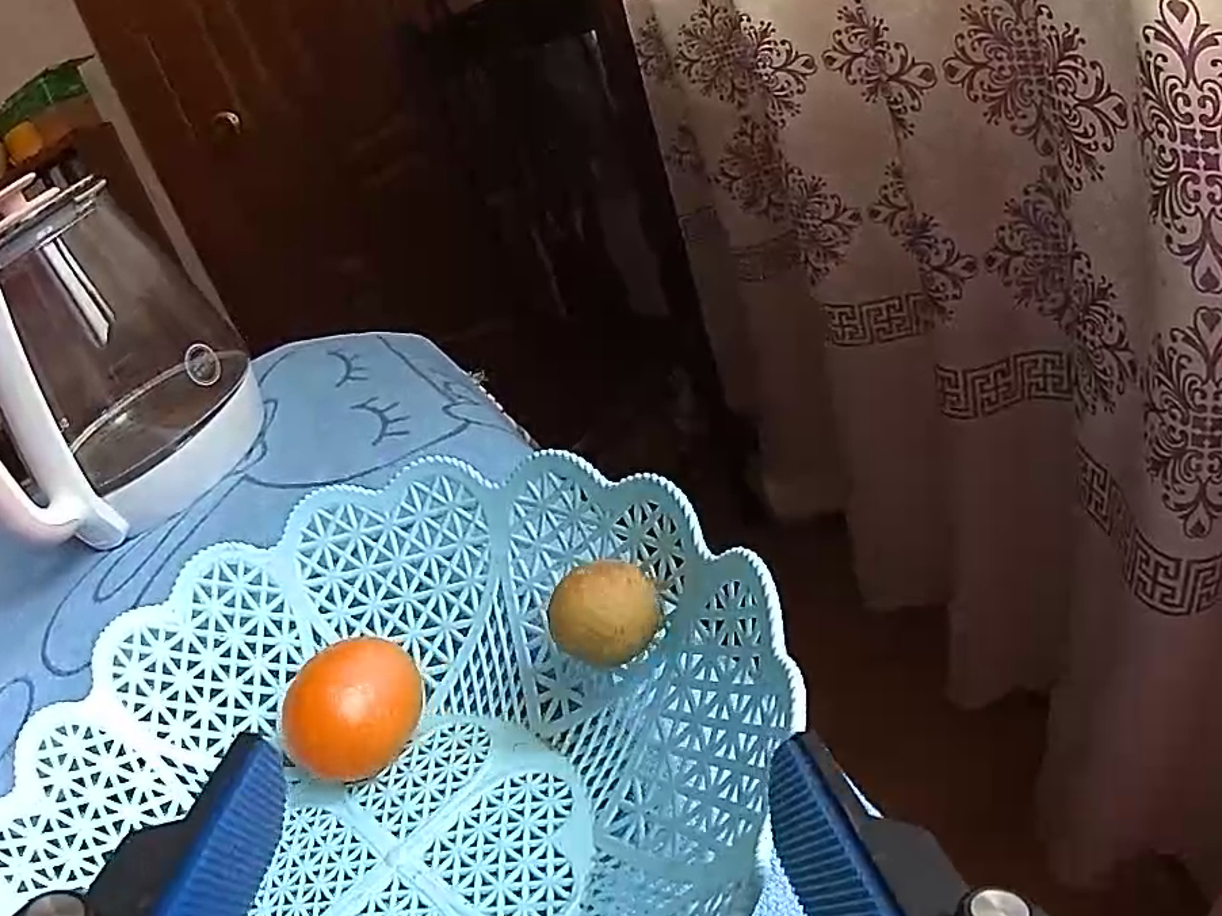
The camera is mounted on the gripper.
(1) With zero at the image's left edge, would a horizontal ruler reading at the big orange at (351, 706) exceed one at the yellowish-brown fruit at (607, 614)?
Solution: no
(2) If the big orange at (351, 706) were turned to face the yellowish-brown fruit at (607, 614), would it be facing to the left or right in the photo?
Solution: right
